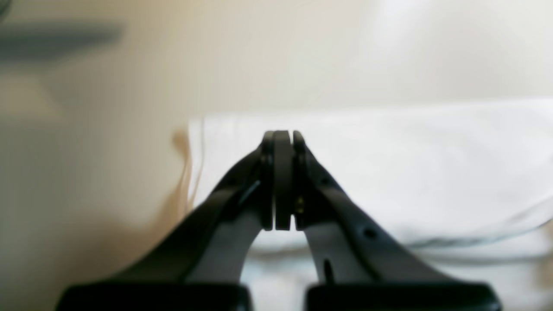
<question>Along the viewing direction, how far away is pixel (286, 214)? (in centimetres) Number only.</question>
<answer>9.9</answer>
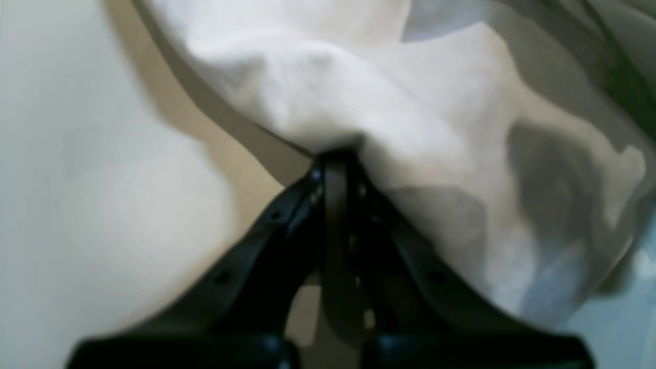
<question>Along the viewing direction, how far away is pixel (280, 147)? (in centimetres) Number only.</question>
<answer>12.1</answer>
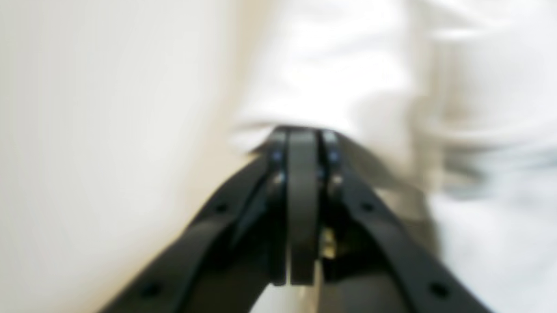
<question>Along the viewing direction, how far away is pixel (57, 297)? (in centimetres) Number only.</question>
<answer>17.5</answer>
